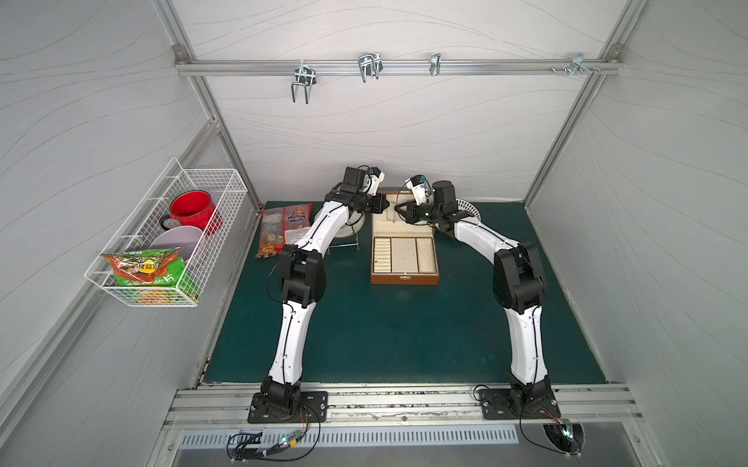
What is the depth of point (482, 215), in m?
1.15
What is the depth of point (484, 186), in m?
1.20
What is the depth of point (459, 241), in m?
0.77
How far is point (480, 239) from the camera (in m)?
0.68
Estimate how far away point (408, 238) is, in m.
1.02
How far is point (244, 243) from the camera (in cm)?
116.8
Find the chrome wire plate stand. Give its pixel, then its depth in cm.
(357, 244), 106.8 cm
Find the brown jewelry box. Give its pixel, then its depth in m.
(404, 253), 0.999 m
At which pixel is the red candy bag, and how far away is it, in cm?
(280, 227), 109.5 cm
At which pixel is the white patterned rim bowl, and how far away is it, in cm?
(462, 205), 120.1 cm
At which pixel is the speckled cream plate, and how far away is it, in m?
(354, 222), 0.904 m
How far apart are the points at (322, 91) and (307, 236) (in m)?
0.50
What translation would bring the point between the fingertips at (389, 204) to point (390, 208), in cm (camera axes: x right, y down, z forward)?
0.3, 1.3, 0.8
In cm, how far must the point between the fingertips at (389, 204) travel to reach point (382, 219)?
7.1
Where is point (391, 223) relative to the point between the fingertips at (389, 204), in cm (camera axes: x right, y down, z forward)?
1.0, 6.7, 5.0
